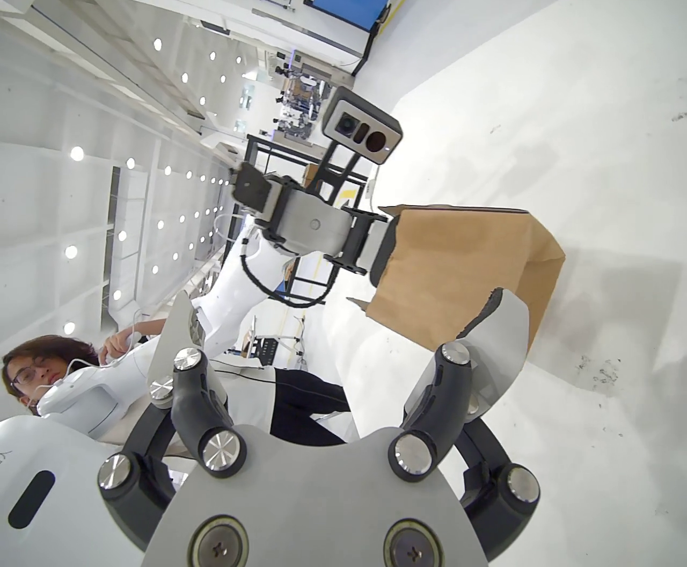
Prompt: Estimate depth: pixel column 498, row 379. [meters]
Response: Somewhere near 0.074 m.

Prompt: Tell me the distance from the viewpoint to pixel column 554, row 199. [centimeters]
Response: Close to 19.7 cm.

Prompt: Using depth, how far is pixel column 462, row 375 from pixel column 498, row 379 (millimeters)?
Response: approx 15 mm

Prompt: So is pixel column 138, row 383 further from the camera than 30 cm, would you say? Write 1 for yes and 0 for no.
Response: 1

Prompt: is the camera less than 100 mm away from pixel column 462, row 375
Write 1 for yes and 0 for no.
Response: 1

